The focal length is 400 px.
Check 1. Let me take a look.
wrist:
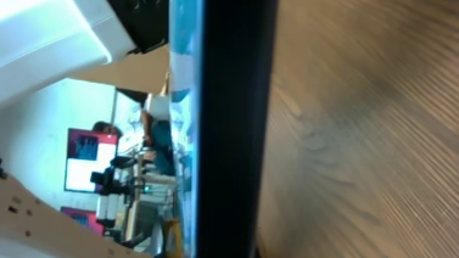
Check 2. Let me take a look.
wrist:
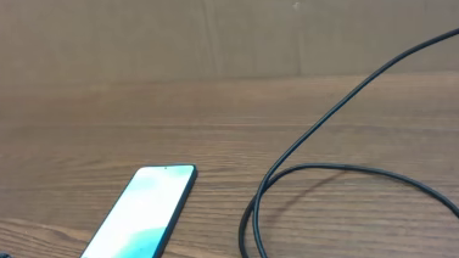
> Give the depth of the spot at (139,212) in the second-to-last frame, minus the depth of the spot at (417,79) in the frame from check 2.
98.0 inches
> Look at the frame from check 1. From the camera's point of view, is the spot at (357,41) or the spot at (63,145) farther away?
the spot at (63,145)
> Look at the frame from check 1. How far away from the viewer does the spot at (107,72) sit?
32.3 inches
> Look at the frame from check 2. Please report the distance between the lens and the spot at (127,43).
28.7 inches
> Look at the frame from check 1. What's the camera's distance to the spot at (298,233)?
17.2 inches
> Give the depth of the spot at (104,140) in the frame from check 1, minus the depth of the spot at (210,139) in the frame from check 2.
108.3 inches
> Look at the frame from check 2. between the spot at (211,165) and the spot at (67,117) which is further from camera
the spot at (67,117)
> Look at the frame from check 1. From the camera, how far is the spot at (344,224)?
14.0 inches
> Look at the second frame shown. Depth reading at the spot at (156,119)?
23.5 inches
